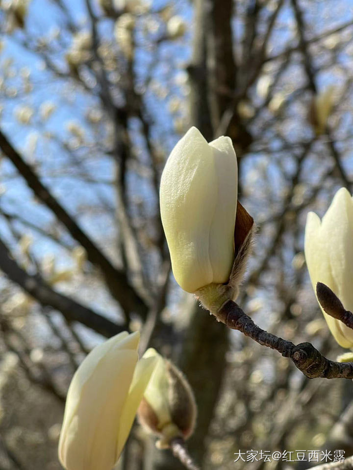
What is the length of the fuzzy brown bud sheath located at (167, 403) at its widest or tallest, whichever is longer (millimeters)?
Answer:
45 millimeters
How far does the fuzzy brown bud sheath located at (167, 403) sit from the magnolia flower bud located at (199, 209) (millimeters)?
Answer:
117 millimeters
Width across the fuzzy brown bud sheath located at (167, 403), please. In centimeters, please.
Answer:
2.5 centimeters
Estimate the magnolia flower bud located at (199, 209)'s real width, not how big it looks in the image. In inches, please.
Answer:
1.0 inches
